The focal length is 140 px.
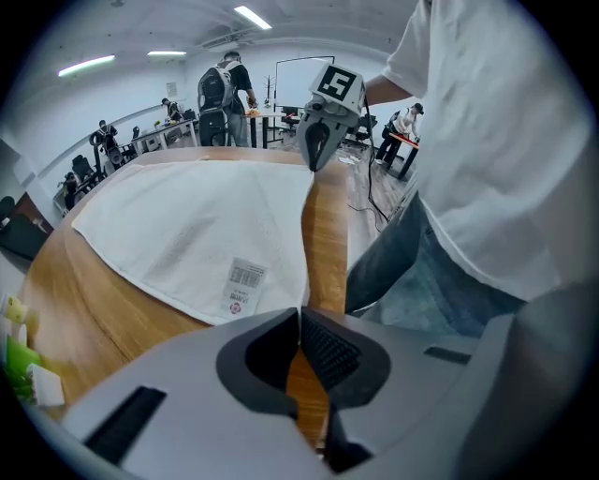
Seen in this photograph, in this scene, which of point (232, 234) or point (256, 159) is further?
point (256, 159)

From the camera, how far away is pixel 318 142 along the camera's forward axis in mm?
268

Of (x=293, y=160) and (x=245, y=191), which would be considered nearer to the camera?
(x=245, y=191)

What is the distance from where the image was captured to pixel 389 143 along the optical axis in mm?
2481

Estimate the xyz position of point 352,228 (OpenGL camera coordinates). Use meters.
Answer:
(0.540, 0.112, -1.340)

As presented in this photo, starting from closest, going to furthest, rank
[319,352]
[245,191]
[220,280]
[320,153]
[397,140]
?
[319,352] → [220,280] → [245,191] → [320,153] → [397,140]

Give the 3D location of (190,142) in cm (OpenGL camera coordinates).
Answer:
(-306.4, 278.7, -294.9)

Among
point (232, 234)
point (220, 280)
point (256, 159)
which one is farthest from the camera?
point (256, 159)

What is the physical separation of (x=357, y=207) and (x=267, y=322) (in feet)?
5.58

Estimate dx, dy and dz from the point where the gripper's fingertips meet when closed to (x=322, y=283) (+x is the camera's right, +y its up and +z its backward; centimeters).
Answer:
(1.6, 1.0, -2.5)

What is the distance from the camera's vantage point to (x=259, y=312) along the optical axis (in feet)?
0.40

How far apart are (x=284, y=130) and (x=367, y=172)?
2779 mm

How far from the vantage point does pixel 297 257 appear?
0.15 meters

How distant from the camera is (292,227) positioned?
0.568ft

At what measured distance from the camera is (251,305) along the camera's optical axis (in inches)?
4.57

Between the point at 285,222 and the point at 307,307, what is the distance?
0.11 m

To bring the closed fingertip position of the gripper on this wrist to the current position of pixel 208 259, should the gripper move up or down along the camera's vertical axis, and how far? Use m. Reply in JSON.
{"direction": "up", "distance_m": 0.032}

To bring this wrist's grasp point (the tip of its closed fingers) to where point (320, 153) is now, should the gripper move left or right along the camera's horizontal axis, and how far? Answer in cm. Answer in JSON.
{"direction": "right", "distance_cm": 3.6}

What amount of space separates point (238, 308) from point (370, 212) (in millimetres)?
1742

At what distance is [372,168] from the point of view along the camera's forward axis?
99.98 inches

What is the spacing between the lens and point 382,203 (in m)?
1.71

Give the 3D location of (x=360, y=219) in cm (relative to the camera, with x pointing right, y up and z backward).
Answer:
(67.8, 21.3, -143.5)

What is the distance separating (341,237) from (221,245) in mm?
146

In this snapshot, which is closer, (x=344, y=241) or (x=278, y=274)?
(x=278, y=274)

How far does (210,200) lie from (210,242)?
0.282ft

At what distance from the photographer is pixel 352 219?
4.658ft

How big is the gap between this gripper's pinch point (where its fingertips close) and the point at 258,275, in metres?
0.06
